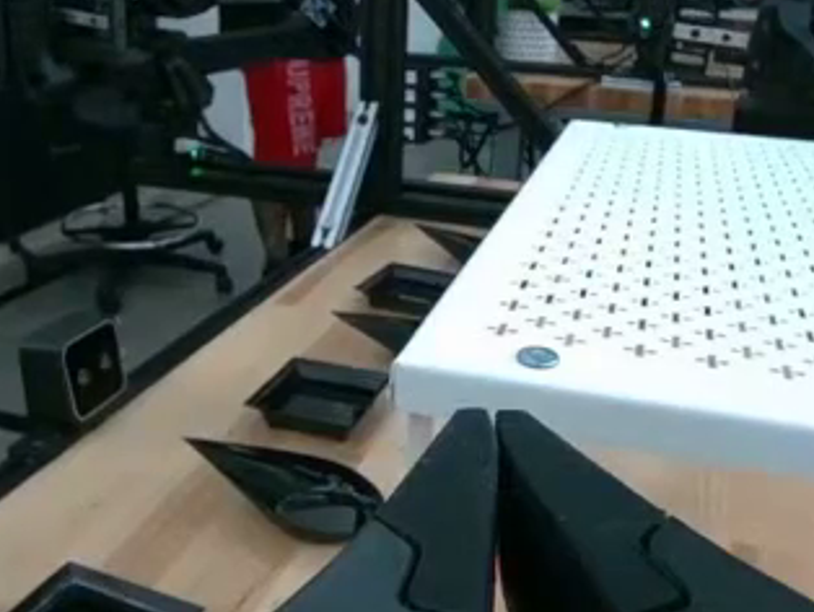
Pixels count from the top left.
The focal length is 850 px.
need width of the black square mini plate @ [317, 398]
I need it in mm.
about 59 mm
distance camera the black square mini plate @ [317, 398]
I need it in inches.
about 18.1 in
